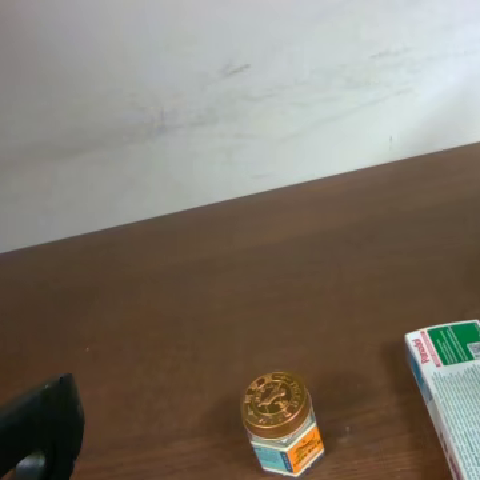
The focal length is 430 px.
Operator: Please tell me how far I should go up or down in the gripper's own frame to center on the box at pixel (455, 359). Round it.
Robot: Down by 11 centimeters.
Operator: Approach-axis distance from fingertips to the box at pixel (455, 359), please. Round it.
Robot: 14 centimeters.
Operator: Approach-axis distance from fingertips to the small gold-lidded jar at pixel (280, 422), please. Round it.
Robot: 10 centimeters.
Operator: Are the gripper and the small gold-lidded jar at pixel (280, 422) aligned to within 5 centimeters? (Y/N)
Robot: N
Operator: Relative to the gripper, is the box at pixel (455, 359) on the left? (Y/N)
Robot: N
